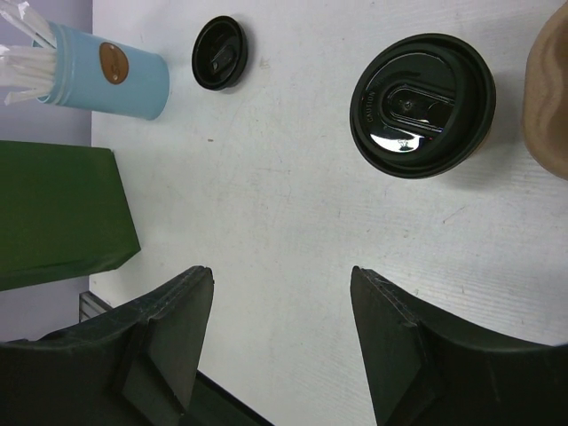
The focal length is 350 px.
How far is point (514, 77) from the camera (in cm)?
25.9
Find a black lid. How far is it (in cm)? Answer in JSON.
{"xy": [422, 102], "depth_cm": 20.6}
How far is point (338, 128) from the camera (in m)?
0.36
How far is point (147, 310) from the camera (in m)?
0.09
